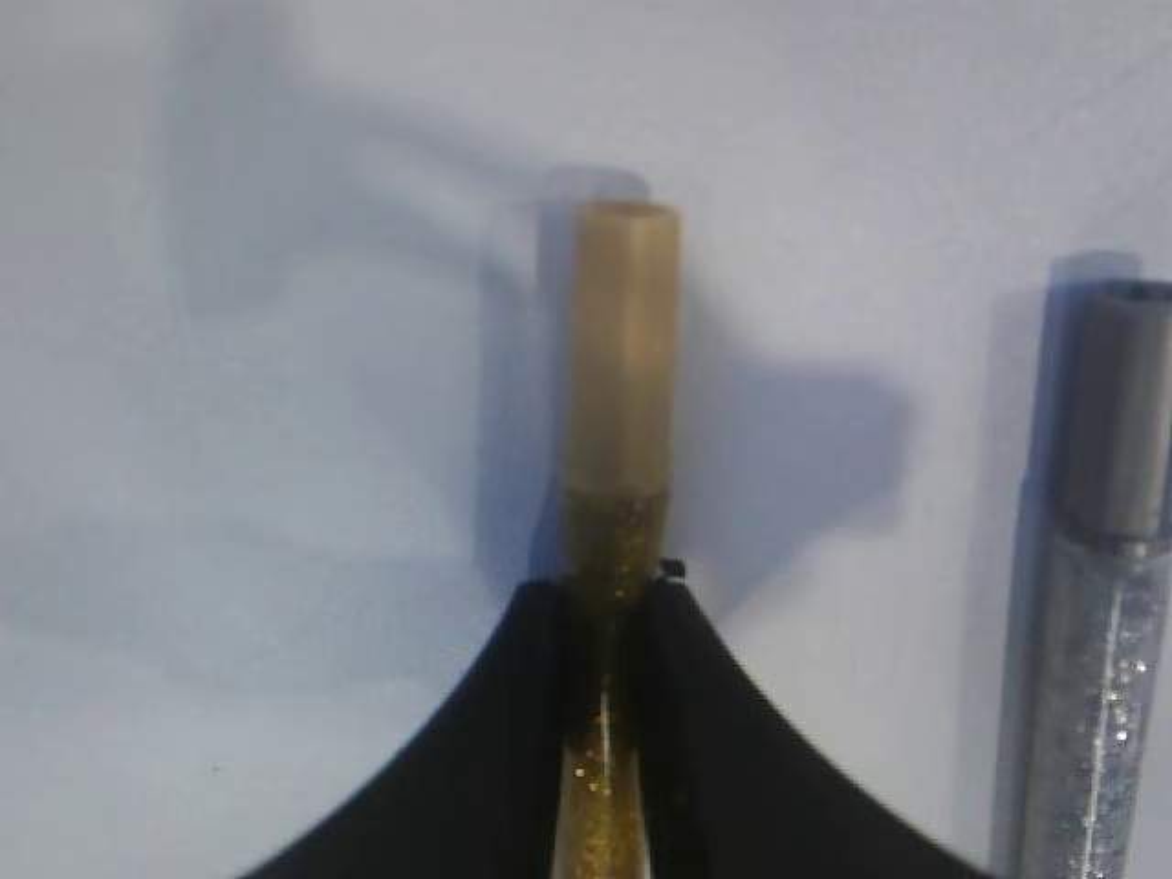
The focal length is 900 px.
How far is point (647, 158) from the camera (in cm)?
10.3
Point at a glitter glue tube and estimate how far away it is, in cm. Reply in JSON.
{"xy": [616, 458], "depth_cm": 11.0}
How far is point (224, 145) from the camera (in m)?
0.10
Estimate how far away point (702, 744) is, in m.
0.08
